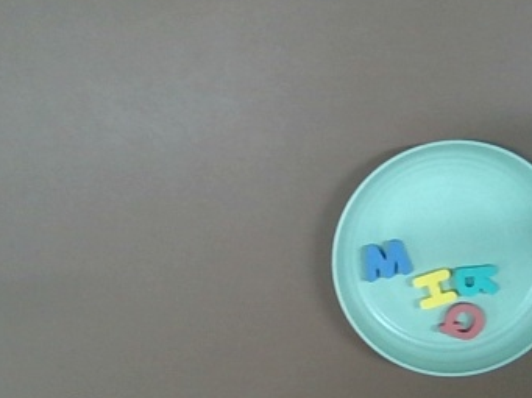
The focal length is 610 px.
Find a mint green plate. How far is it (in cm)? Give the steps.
Location: (465, 202)
Edge pixels: (454, 141), (454, 375)
Span in pixels = 375 - 141 = 234 px
Actual span ≈ 19.8 cm
Distance = focal length × actual span / span in pixels = 610 × 19.8 / 234 = 51.6 cm
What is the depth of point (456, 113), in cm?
50.6
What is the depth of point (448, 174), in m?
0.507
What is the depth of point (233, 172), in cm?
52.1
